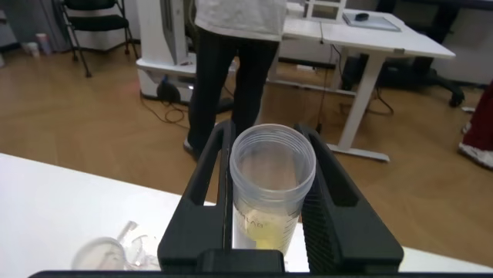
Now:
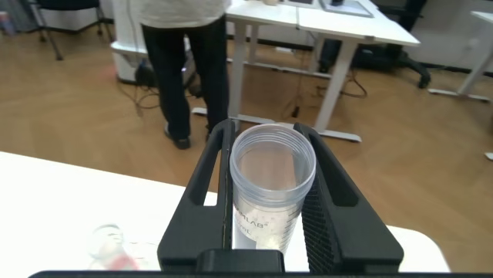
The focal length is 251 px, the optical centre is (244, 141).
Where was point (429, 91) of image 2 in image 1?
[462, 109]
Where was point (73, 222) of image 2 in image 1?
[75, 235]
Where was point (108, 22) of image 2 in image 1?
[136, 43]
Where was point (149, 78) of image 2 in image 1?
[171, 94]
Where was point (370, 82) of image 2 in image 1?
[396, 100]
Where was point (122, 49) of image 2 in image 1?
[146, 65]
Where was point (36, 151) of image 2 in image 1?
[59, 163]
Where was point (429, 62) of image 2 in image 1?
[460, 79]
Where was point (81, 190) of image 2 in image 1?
[88, 199]
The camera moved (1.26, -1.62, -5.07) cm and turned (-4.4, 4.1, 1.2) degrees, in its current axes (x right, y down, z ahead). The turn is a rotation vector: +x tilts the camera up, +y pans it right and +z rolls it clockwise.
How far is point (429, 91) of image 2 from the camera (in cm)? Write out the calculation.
Same point in image 1: (462, 109)
Lens distortion: small
With the camera's turn undone = (462, 109) rotated by (4.4, -4.1, -1.2) degrees = (434, 87)
Disparity in x = 434 − 429 = 5 px, too small to triangulate
Estimated depth ≈ 241.8 cm
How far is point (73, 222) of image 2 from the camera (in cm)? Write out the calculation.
Same point in image 1: (75, 235)
Lens distortion: small
With the camera's turn undone = (75, 235) rotated by (4.4, -4.1, -1.2) degrees = (54, 222)
Disparity in x = 54 − 73 = -19 px
Pixels from centre = 54 − 244 = -190 px
Depth = (focal length × move right − pixels from centre × move ahead) / disparity = (251 × 1.26 − (-190) × (-5.07)) / (-19) = (316.26 − 963.3) / (-19) = -647.04 / (-19) = 34.1 cm
